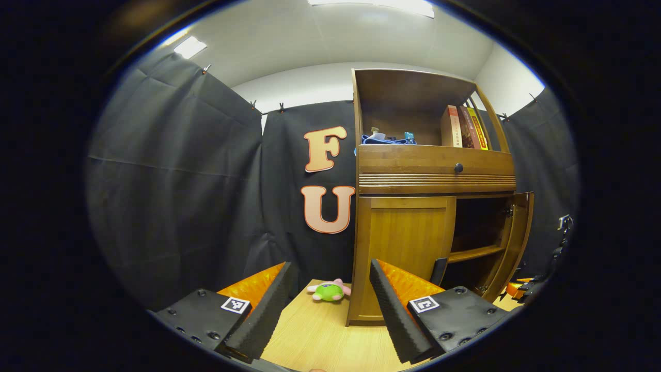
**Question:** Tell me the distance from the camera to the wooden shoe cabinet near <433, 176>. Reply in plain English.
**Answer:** Relative to the camera, the wooden shoe cabinet near <433, 176> sits at a depth of 372 millimeters.

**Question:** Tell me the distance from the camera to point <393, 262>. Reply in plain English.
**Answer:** Relative to the camera, point <393, 262> sits at a depth of 382 millimeters.

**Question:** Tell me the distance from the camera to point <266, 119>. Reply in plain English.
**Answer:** Relative to the camera, point <266, 119> sits at a depth of 1178 millimeters.

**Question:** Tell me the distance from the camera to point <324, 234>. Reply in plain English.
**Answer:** Relative to the camera, point <324, 234> sits at a depth of 937 millimeters.

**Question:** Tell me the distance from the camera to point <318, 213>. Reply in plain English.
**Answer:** Relative to the camera, point <318, 213> sits at a depth of 947 millimeters.

